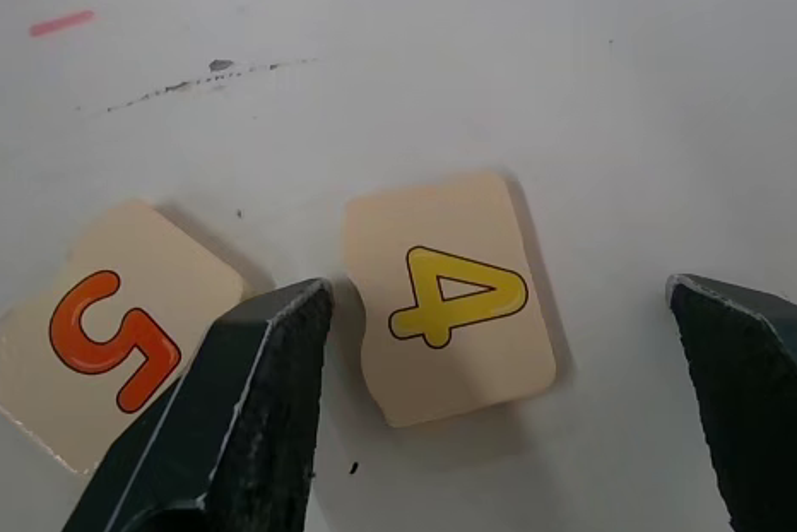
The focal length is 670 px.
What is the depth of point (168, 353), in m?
0.10
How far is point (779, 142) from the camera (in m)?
0.11
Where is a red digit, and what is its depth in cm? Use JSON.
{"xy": [141, 336], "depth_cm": 10.0}
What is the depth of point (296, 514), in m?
0.09
